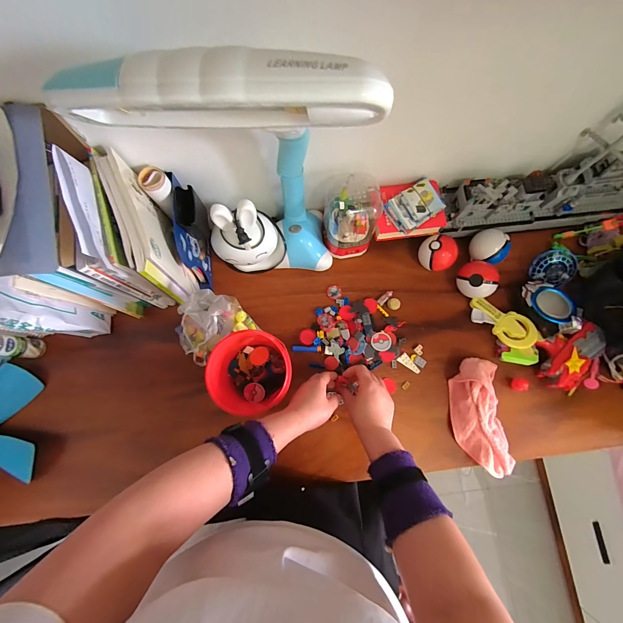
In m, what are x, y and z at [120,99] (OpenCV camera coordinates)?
(-0.156, -0.173, 0.246)

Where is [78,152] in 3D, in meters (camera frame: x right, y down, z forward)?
(-0.318, -0.218, 0.413)

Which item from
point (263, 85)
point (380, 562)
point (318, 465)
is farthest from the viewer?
point (318, 465)

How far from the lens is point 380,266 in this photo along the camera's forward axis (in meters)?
0.652

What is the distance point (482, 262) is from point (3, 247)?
2.413 feet

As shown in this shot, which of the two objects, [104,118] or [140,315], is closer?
[104,118]

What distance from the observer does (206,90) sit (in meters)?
0.230

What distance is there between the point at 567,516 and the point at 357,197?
1.403 metres

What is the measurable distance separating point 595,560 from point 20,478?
161.2 cm

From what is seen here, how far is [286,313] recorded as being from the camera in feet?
2.100

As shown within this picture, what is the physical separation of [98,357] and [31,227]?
36.4cm

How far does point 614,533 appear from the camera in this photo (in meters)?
0.914

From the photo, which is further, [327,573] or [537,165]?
[537,165]

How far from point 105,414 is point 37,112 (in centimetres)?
51.7

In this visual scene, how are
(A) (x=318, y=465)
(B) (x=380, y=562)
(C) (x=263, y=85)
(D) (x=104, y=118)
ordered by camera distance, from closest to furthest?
(C) (x=263, y=85) < (D) (x=104, y=118) < (B) (x=380, y=562) < (A) (x=318, y=465)

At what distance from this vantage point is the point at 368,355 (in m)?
0.609

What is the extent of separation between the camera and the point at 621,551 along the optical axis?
2.927 feet

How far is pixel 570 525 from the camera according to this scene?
42.69 inches

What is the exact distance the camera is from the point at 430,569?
320 millimetres

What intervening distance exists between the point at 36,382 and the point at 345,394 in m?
0.634

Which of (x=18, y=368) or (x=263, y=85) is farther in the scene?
(x=18, y=368)

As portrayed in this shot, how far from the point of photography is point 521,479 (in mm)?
1313

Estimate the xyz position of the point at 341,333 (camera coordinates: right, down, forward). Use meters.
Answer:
(0.061, 0.046, 0.619)
